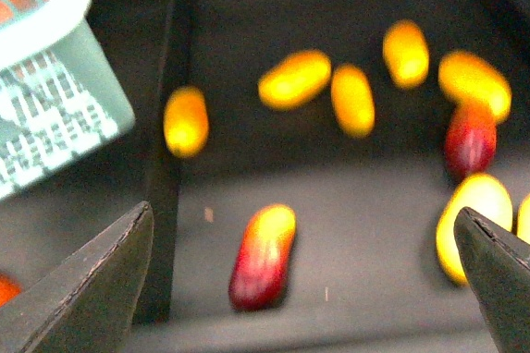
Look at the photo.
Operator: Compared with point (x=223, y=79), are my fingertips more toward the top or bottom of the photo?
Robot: The fingertips are closer to the bottom edge than point (x=223, y=79).
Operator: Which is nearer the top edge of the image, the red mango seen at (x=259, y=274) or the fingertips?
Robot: The fingertips are closer to the top edge than the red mango seen at (x=259, y=274).
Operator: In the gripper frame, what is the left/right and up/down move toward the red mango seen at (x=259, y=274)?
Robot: Move the gripper 2.4 cm to the left and 25.9 cm down.
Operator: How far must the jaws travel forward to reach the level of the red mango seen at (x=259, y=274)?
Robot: Still 19.2 cm.
